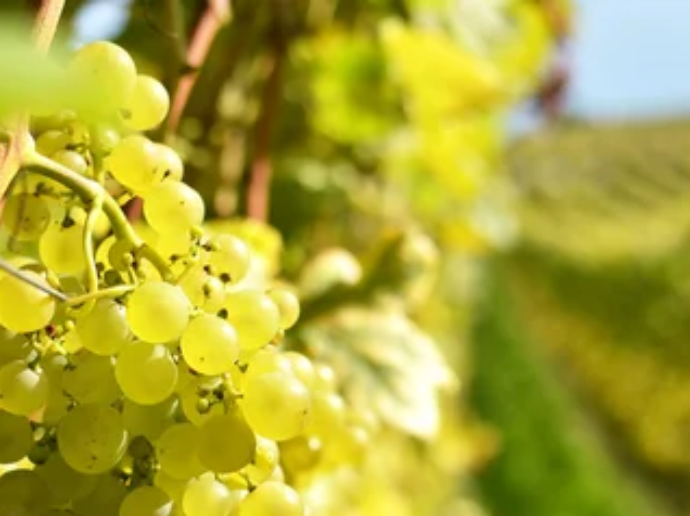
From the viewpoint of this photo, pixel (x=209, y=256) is 408mm away.
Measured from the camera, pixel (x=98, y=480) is 404mm away.
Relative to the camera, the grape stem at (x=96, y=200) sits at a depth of 383mm.
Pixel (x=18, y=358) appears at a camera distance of 391mm.
